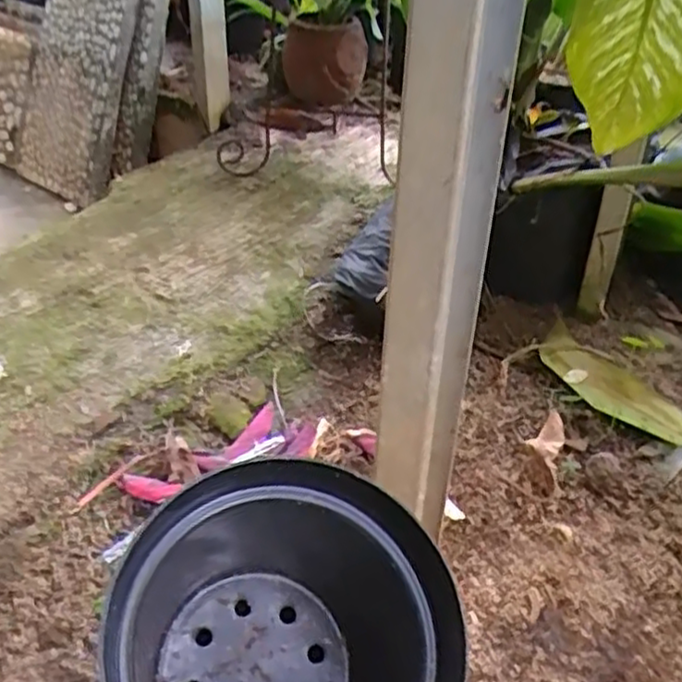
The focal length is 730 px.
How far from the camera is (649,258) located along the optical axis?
3.695 feet

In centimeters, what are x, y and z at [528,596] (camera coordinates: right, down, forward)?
(18.4, 25.1, 71.5)

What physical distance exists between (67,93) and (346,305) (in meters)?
1.025

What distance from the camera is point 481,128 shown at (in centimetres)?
38.6

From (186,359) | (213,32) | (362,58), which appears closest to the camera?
(186,359)

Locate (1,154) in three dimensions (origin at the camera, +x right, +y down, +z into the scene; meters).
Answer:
(-0.830, -0.455, 1.778)

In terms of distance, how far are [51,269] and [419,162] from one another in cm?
92.0

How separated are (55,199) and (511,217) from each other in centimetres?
112.7

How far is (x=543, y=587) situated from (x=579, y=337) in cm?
44.2

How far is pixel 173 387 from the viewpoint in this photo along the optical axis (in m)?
0.932

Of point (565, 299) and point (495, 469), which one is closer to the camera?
point (495, 469)

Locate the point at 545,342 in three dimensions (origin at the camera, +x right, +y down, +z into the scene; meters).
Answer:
(0.292, 0.002, 1.038)

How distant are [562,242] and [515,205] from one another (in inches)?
3.87

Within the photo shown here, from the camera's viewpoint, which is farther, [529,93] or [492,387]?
[529,93]

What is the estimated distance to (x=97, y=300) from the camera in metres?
1.090

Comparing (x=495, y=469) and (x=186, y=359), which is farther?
(x=186, y=359)

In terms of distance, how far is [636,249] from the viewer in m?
1.121

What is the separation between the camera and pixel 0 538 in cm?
73.0

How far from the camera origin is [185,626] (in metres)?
0.446

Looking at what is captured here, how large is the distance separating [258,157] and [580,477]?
0.909m

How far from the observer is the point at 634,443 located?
90.1 cm

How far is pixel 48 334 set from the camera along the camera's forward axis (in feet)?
3.397

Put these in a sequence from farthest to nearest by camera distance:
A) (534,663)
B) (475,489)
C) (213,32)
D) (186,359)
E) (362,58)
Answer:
(213,32) > (362,58) > (186,359) > (475,489) > (534,663)
